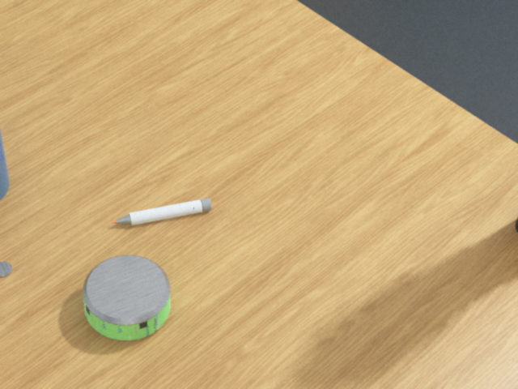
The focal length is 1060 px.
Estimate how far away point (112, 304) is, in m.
1.015
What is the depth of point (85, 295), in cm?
102.2
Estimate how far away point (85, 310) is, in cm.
103.3
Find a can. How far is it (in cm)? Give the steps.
Position in the image: (126, 297)
Opposite edges: (83, 297), (170, 297)
Apparent size = 170 - 83 = 87 px
Real size: about 8.3 cm
Distance = focal length * real size / apparent size = 1060 * 8.3 / 87 = 101.1 cm
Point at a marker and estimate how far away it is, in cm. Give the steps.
Position in the image: (165, 212)
Opposite edges: (112, 222), (210, 203)
Apparent size = sqrt((210 - 112)^2 + (222 - 203)^2) = 100 px
Real size: about 10.7 cm
Distance = focal length * real size / apparent size = 1060 * 10.7 / 100 = 113.4 cm
